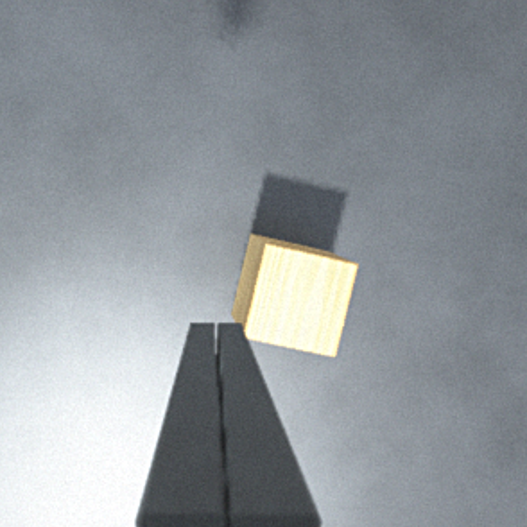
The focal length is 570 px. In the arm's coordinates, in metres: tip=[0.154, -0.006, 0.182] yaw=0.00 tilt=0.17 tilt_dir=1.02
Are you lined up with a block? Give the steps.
Block: pixel (293, 294)
Spot straight below the gripper: (185, 259)
Offset right in the image ≈ 0.047 m
Offset up in the image ≈ -0.010 m
Image right, in the arm's axes = (cos(yaw), sin(yaw)) = (cos(0.00), sin(0.00)) = (1.000, 0.000)
Image up, in the arm's axes = (-sin(yaw), cos(yaw)) = (0.000, 1.000)
Move = offset right × image right + offset up × image up = 0.047 × (1.000, 0.000) + (-0.010) × (0.000, 1.000) = (0.047, -0.010) m
Goal = tip + move = (0.154, -0.006) + (0.047, -0.010) = (0.201, -0.016) m
Distance to move = √(0.047² + (-0.010)²) = 0.048 m
Lined up (within 0.02 m)? 0.048 ≥ 0.02, so no
